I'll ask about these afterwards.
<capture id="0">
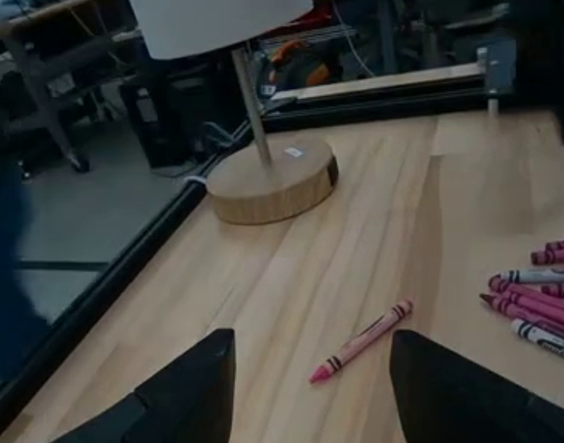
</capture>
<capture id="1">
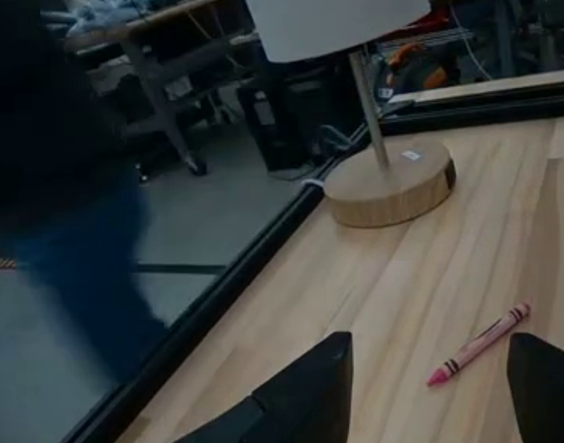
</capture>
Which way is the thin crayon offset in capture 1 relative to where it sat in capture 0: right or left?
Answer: right
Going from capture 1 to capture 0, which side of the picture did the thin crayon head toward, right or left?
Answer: left
